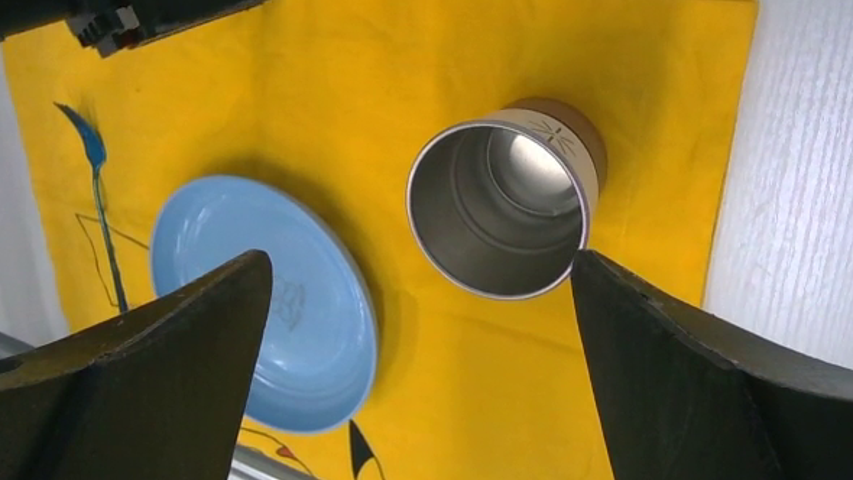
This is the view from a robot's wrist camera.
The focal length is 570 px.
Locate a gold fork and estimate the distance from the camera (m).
gold fork not visible

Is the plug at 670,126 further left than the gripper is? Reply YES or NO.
not in view

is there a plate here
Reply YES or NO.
YES

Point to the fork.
93,151

